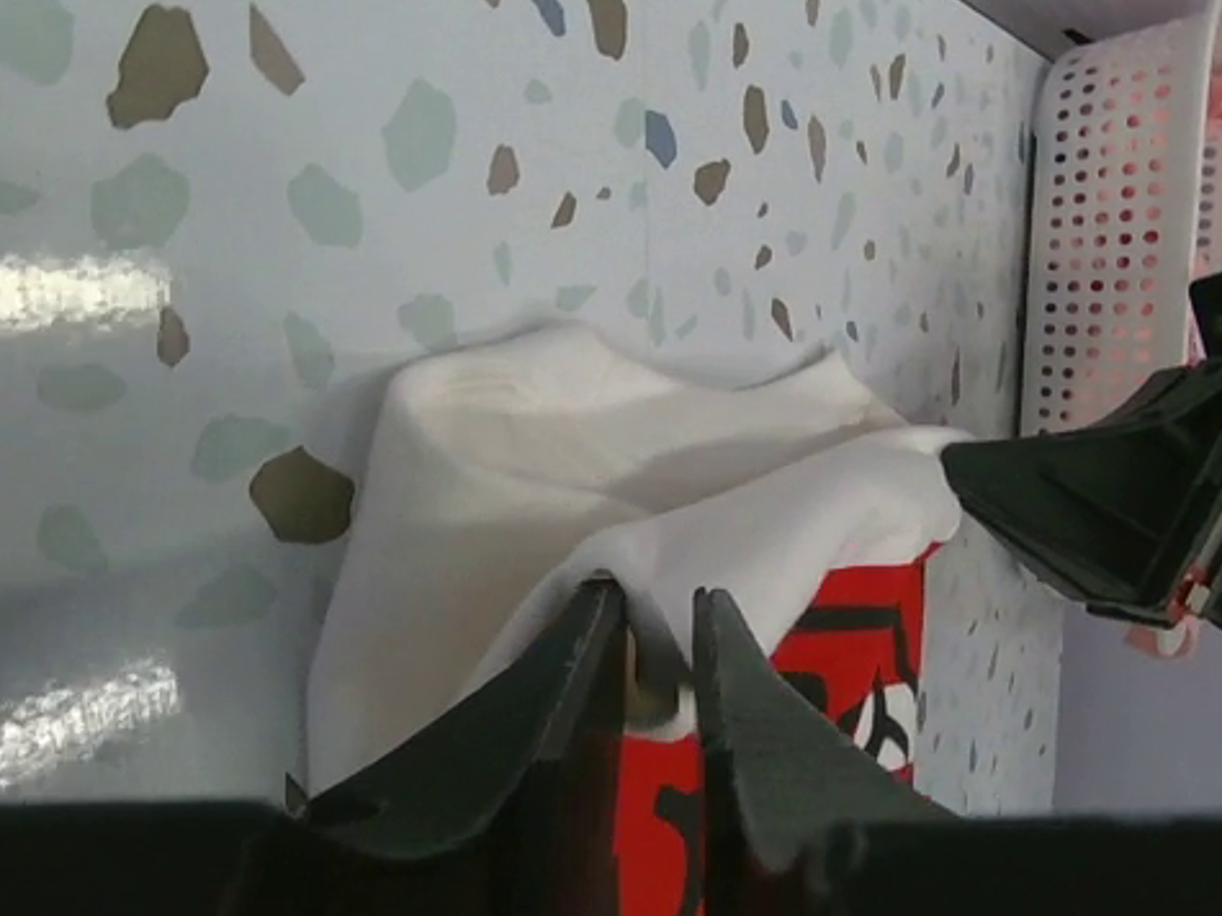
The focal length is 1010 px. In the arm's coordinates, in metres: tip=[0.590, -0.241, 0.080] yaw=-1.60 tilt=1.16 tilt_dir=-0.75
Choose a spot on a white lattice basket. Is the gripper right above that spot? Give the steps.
White lattice basket: at (1138, 186)
Where the gripper would land: (402, 554)
Offset right in the picture ≈ 0.415 m
Offset up in the picture ≈ 0.118 m
Picture right, in the arm's axes = (cos(yaw), sin(yaw)) = (cos(-1.60), sin(-1.60)) = (-0.029, -1.000)
Picture up, in the arm's axes = (-sin(yaw), cos(yaw)) = (1.000, -0.029)
Move = offset right × picture right + offset up × picture up = 0.415 × (-0.029, -1.000) + 0.118 × (1.000, -0.029) = (0.106, -0.418) m
Goal = tip + move = (0.590, -0.241) + (0.106, -0.418) = (0.696, -0.659) m
Length of the move = √(0.106² + (-0.418)²) = 0.431 m
Lined up (within 0.02 m)? 0.431 ≥ 0.02, so no
